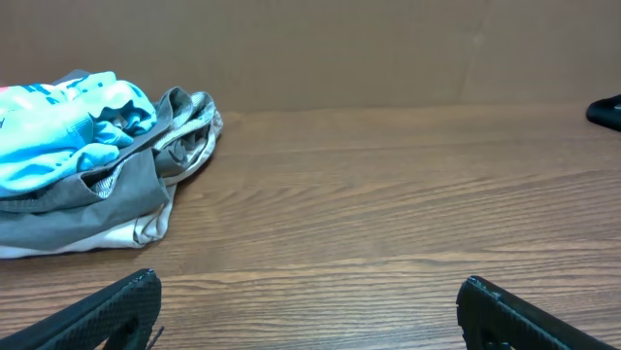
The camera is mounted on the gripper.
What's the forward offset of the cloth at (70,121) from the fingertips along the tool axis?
20.5 centimetres
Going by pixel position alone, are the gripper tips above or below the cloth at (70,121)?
below
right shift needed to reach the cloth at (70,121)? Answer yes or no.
no
